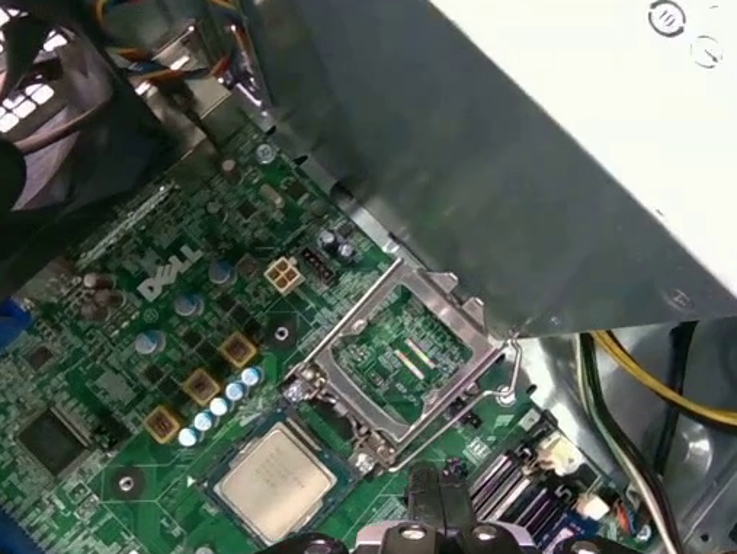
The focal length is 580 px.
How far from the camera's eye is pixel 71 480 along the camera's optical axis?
210 mm

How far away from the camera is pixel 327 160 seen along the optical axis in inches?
8.83

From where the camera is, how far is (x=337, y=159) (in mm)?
210

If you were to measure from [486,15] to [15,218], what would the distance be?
0.449ft

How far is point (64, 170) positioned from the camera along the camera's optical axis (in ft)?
0.536

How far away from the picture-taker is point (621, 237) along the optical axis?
0.096 meters

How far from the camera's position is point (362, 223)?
0.235 metres

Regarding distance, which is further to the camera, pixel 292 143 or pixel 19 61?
pixel 292 143

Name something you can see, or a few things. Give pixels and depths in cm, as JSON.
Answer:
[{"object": "power supply box", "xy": [593, 85], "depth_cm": 8.7}]

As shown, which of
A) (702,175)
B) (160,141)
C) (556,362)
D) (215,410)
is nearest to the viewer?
(702,175)

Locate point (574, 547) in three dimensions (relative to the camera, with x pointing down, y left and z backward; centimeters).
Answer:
(4.8, -3.7, -10.1)

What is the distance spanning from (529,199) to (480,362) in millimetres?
116

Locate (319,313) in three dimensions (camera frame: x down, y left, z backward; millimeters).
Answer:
(14, 19, -222)

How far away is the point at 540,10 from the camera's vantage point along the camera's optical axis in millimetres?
88

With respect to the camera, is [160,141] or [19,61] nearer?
[19,61]

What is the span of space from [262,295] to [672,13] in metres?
0.168

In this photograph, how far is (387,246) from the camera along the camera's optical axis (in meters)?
0.232

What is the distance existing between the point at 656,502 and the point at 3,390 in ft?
0.792
